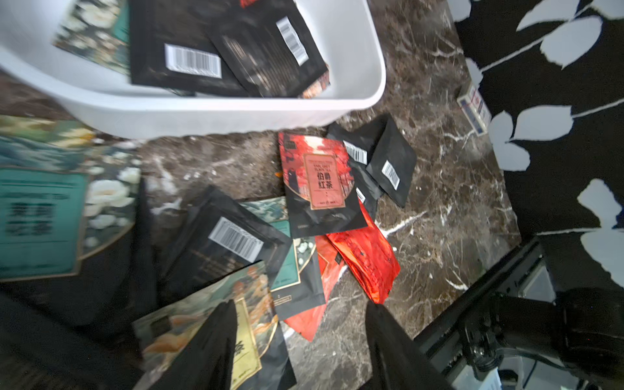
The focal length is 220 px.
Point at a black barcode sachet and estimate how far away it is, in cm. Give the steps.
Position in the image: (228, 234)
Opposite edges: (214, 227), (259, 252)
Size in pixels = sqrt((259 - 214)^2 + (252 - 227)^2) = 51 px
Real size ≈ 3.6 cm
Depth = focal length * real size / size in pixels = 220 * 3.6 / 51 = 15.5 cm
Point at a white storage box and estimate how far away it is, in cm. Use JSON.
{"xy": [131, 111], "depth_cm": 9.5}
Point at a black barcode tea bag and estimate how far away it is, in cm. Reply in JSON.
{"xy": [261, 37], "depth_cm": 18.8}
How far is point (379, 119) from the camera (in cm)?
28.6
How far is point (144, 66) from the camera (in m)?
0.147
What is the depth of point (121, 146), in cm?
14.2
